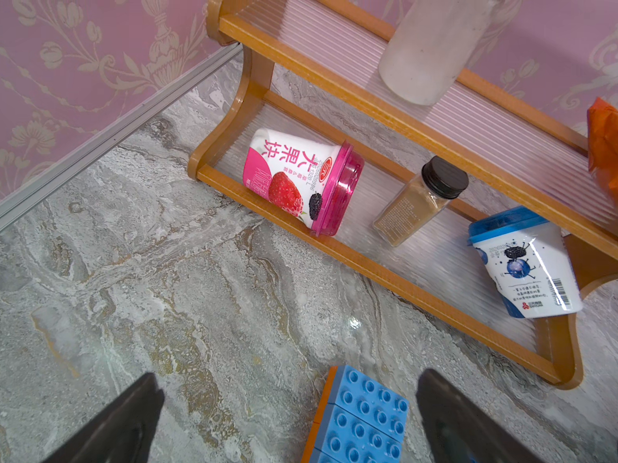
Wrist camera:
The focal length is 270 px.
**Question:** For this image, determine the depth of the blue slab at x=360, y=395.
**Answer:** 23 centimeters

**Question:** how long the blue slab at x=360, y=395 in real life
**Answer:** 7 centimeters

